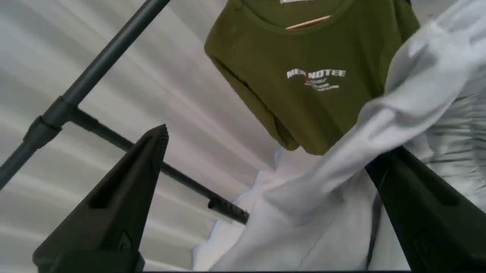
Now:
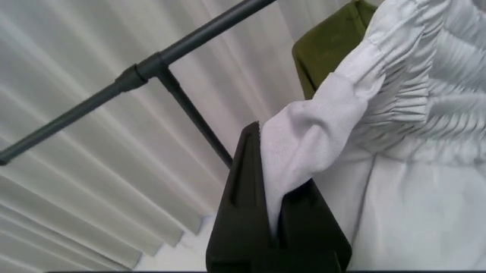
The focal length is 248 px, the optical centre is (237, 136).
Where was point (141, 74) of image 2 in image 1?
[51, 124]
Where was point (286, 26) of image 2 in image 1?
[192, 32]
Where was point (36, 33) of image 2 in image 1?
out of view
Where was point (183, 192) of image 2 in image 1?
[161, 227]
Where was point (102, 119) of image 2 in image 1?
[40, 191]
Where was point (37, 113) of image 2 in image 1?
out of view
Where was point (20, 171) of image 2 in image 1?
out of view
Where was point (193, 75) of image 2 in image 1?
[121, 110]
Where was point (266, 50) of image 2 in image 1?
[183, 61]
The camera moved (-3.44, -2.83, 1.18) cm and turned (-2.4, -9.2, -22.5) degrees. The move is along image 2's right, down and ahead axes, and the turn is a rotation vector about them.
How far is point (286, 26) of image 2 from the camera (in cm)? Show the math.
Same point in image 1: (192, 32)
Lens distortion: small
With the camera's turn undone = (192, 32) rotated by (2.4, 9.2, 22.5) degrees = (277, 18)
Disparity in x = 277 - 286 = -9 px, too small to triangulate
Estimated depth ≈ 90.7 cm
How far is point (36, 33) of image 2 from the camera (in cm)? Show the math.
Same point in image 1: out of view, so can't triangulate
Estimated depth ≈ 70.9 cm
